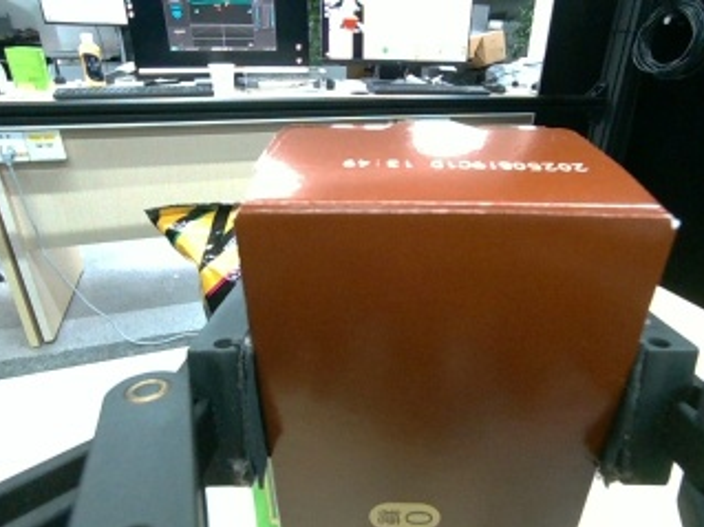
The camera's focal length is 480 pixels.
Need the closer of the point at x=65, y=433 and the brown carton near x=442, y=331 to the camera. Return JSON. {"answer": "brown carton near x=442, y=331"}
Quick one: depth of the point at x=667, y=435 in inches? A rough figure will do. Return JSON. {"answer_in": 3}
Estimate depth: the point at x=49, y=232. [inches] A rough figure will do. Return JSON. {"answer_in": 57}
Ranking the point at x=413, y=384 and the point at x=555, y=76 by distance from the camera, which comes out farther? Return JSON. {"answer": "point at x=555, y=76"}
